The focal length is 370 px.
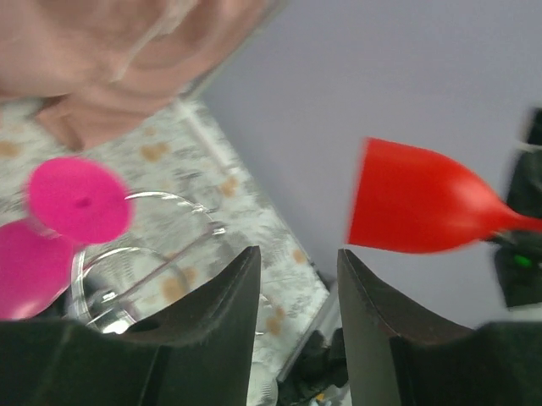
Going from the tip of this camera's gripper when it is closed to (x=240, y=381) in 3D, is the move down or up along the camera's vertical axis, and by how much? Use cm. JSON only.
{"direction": "down", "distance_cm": 2.8}

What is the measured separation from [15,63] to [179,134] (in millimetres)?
426

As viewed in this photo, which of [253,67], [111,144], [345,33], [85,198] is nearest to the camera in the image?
[85,198]

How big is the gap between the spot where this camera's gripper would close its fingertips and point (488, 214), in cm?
16.1

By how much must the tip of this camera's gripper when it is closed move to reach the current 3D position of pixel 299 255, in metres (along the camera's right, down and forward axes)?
(0.059, 0.108, 0.746)

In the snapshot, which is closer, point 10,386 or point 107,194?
point 10,386

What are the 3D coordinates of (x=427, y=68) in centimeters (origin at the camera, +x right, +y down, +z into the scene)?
(32.5, -27.9, 72.9)

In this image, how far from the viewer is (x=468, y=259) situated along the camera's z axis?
805 millimetres

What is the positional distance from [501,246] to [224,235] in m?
0.49

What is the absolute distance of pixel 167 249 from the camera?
0.62 m

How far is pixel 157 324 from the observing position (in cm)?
7.5

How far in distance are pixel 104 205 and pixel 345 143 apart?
65.1 cm

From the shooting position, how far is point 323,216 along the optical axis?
36.98 inches

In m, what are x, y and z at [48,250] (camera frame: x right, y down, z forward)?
(-0.187, 0.041, 0.324)

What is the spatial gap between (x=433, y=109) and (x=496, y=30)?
180mm

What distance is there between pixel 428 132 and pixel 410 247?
1.964ft

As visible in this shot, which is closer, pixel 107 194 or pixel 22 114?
pixel 107 194

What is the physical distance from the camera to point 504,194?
35.8 centimetres

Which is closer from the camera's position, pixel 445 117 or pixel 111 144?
pixel 111 144

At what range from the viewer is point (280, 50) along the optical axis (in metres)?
0.86

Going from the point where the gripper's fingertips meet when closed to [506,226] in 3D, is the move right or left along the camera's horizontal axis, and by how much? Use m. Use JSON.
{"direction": "right", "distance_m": 0.156}

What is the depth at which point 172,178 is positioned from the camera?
28.10 inches

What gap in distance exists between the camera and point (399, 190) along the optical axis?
0.24m

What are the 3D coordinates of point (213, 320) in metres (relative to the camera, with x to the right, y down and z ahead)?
(-0.012, 0.025, 0.077)

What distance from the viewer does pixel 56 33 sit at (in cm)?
41.7

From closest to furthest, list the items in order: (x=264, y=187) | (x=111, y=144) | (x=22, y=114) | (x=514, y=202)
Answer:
(x=514, y=202)
(x=22, y=114)
(x=111, y=144)
(x=264, y=187)

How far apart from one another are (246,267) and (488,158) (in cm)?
77.4
